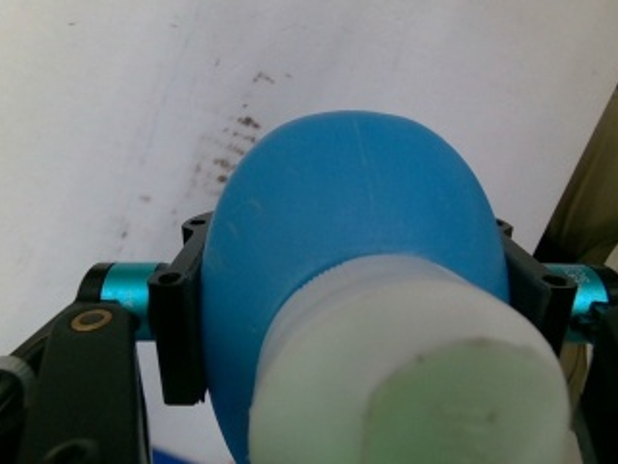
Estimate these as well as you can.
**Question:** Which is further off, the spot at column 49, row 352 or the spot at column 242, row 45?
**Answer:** The spot at column 242, row 45

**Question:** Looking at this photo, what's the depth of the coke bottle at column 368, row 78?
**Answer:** Can't see any coke bottle

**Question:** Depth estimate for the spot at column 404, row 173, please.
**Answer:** 8.8 cm

